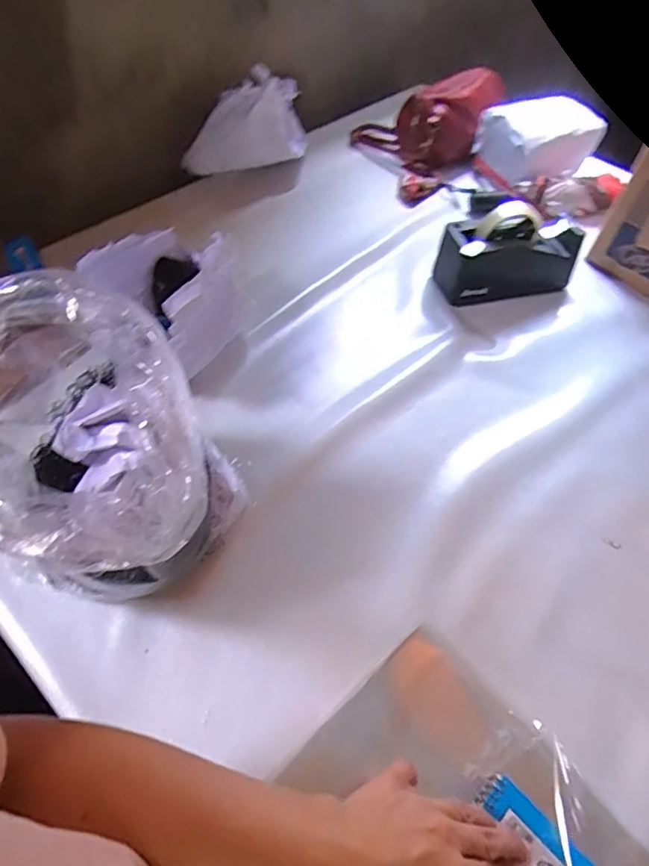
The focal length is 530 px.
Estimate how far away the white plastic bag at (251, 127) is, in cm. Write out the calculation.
Edge pixels: (185, 152), (305, 152)
Physical span ~ 20.2 cm
Span in the image = 305 - 185 = 120 px
Distance = focal length * physical span / span in the image = 530 * 20.2 / 120 = 89.2 cm
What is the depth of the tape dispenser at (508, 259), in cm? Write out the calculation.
Edge pixels: (435, 260), (585, 237)
Physical span ~ 21.7 cm
Span in the image = sqrt((585 - 435)**2 + (260 - 237)**2) = 152 px
Distance = focal length * physical span / span in the image = 530 * 21.7 / 152 = 75.7 cm
